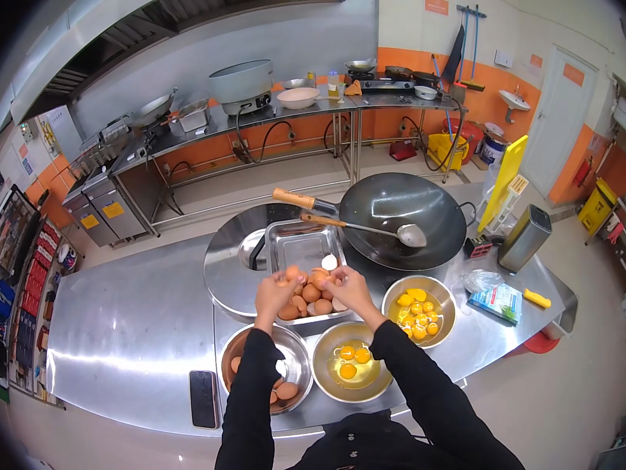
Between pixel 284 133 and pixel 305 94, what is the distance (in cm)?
78.4

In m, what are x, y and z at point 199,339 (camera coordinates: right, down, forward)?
(-0.340, 0.302, 0.612)

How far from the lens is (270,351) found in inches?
16.24

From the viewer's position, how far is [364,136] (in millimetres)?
2642

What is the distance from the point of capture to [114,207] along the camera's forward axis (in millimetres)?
1594

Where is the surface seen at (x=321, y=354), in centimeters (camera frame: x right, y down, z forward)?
(1.7, 27.9, 51.6)

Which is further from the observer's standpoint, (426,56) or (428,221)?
(426,56)

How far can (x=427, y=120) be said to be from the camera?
8.132 feet

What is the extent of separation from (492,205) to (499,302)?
12.95 inches

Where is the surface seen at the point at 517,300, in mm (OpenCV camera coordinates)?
(639, 201, 534)

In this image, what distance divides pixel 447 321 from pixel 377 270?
25.6 cm

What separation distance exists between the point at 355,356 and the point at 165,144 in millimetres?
2125

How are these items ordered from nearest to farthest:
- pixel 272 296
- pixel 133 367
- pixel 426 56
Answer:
1. pixel 272 296
2. pixel 133 367
3. pixel 426 56

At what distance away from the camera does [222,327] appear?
637mm

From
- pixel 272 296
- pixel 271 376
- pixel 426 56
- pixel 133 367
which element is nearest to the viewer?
pixel 271 376

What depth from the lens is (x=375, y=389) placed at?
0.47 meters

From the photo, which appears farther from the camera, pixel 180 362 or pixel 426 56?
pixel 426 56

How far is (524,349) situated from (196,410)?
1328 millimetres

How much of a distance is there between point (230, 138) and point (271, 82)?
3.341 feet

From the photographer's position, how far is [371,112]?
2339 millimetres

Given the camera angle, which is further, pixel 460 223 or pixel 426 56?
pixel 426 56

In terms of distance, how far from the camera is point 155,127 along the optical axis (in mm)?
1549

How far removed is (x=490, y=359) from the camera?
470mm
